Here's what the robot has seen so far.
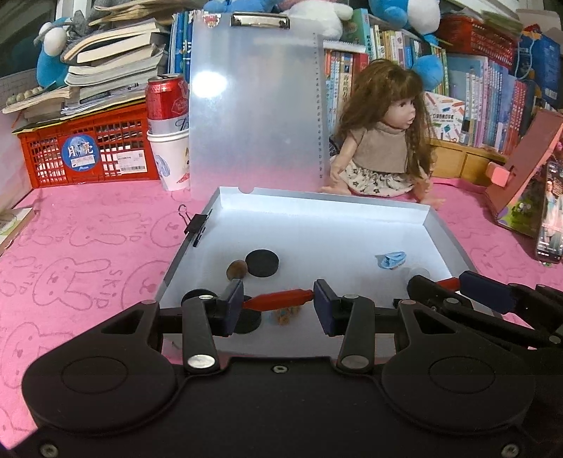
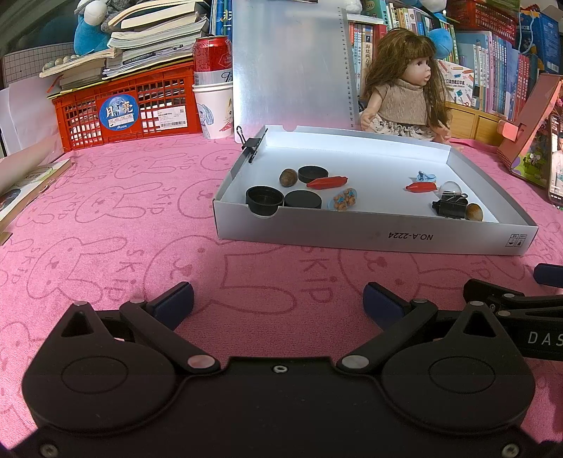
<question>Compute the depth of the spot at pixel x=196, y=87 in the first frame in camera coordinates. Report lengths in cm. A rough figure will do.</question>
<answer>Roughly 35 centimetres.</answer>
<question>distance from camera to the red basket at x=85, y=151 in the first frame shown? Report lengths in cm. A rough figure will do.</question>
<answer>40 centimetres, roughly.</answer>
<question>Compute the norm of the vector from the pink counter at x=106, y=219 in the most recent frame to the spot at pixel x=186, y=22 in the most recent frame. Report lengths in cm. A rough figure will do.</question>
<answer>Somewhere around 38 centimetres.</answer>
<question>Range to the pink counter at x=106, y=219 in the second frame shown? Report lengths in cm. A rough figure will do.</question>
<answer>That's 23 centimetres.</answer>
